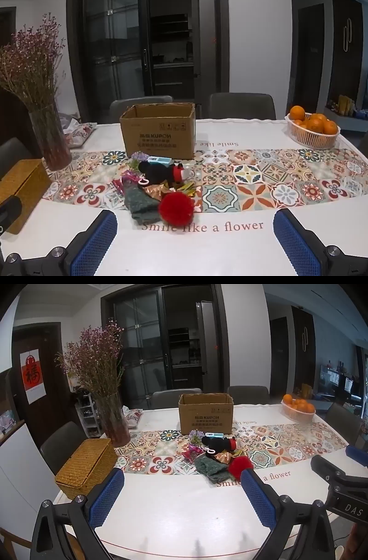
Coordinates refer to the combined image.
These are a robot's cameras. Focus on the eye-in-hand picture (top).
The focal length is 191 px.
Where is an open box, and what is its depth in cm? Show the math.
Location: (158, 131)
Opposite edges: (121, 131), (195, 131)
Size in pixels = 195 - 121 = 74 px
True size ≈ 24.2 cm
Depth = focal length × true size / size in pixels = 191 × 24.2 / 74 = 62.5 cm
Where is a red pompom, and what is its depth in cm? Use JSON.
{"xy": [176, 209], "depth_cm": 38.7}
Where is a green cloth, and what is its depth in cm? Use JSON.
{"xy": [142, 205], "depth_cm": 40.6}
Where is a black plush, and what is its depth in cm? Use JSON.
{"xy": [161, 172], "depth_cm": 48.7}
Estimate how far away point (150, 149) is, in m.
0.622
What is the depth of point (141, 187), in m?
0.446
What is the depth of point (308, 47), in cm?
228.9
